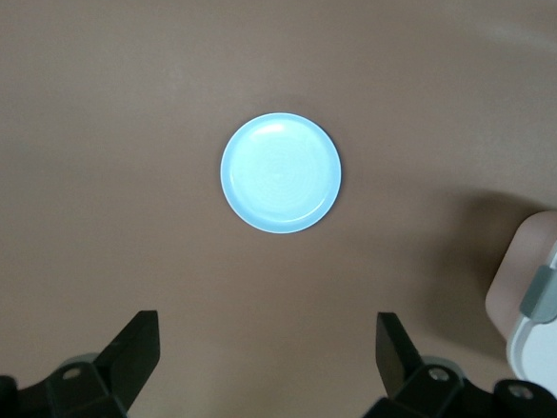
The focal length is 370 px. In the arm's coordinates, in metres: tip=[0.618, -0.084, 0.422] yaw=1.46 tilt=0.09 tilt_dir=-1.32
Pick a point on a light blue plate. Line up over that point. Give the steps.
Light blue plate: at (280, 169)
Spot straight below the gripper: (306, 201)
Offset right in the picture ~ -0.041 m
Offset up in the picture ~ 0.050 m
Picture right, in the arm's axes = (cos(yaw), sin(yaw)) = (cos(1.46), sin(1.46)) = (0.111, 0.994)
Picture up, in the arm's axes = (-sin(yaw), cos(yaw)) = (-0.994, 0.111)
Move = offset right * picture right + offset up * picture up = -0.041 * (0.111, 0.994) + 0.050 * (-0.994, 0.111) = (-0.054, -0.035) m
New position = tip + move = (0.618, -0.084) + (-0.054, -0.035) = (0.564, -0.119) m
Distance to move = sqrt((-0.054)**2 + (-0.035)**2) = 0.064 m
Already lined up (within 0.02 m)? 0.064 >= 0.02, so no
